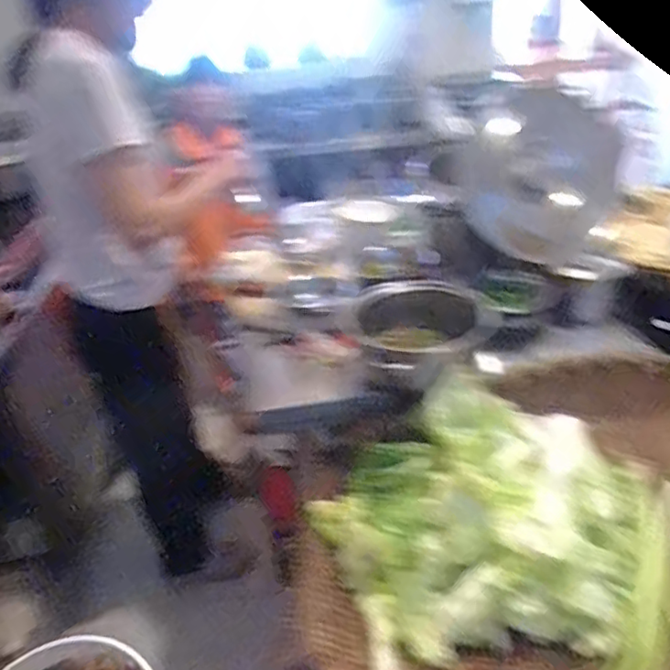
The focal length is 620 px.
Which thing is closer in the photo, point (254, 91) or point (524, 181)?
point (524, 181)

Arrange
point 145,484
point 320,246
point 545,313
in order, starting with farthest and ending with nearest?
point 145,484 > point 320,246 > point 545,313

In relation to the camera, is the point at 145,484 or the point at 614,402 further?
the point at 145,484

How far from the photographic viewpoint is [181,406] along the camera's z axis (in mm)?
1561

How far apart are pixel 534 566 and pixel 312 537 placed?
29.8 cm

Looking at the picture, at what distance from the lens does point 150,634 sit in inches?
59.39

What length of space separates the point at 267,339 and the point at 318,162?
1134mm

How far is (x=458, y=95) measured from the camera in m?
1.92

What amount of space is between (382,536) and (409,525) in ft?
0.17

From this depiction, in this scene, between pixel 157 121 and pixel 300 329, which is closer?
pixel 300 329

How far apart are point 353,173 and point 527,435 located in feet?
4.93

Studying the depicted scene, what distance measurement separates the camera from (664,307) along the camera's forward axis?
118.3cm

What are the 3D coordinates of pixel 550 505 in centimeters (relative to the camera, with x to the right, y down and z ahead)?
(29.3, 23.2, 84.4)

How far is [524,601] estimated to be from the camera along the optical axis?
0.79 metres

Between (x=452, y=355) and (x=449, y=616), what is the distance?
36.1cm

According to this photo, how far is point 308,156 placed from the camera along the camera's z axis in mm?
2148

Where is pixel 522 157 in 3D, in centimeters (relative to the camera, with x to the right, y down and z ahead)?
(34.2, -32.4, 113.5)

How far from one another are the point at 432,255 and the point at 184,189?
50.4cm

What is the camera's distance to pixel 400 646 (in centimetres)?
73.8

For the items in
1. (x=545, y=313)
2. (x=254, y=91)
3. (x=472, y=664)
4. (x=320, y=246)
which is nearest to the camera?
(x=472, y=664)

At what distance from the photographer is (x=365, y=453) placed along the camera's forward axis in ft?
3.08

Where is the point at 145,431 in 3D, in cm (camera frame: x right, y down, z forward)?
(-47.1, 24.1, 154.9)

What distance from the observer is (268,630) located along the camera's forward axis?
141.0 centimetres
